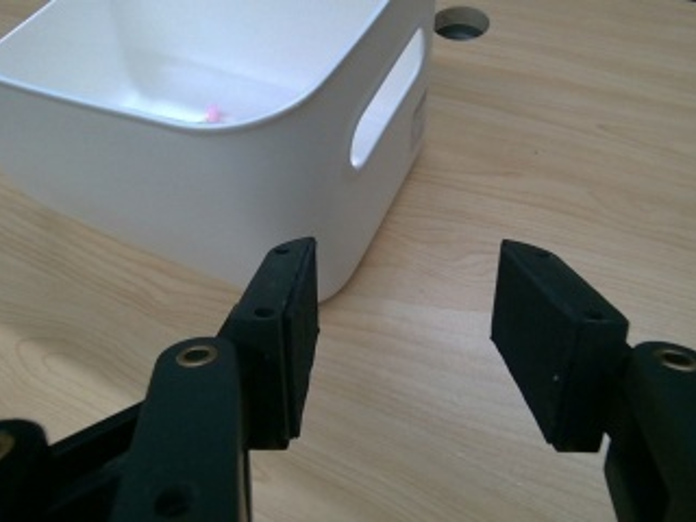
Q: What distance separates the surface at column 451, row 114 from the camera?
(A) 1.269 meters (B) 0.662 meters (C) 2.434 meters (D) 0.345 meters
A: D
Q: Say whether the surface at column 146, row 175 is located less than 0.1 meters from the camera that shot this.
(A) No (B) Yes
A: A
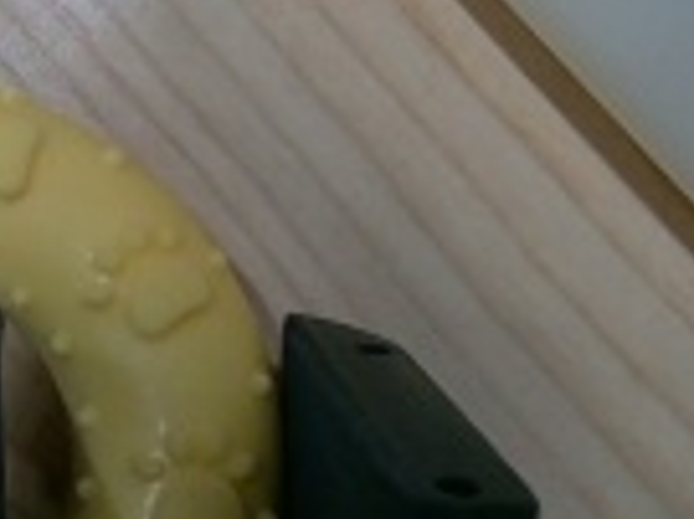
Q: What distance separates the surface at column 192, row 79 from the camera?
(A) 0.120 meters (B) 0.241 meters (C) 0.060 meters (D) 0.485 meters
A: A
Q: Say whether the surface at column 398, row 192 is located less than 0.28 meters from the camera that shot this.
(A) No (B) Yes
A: B
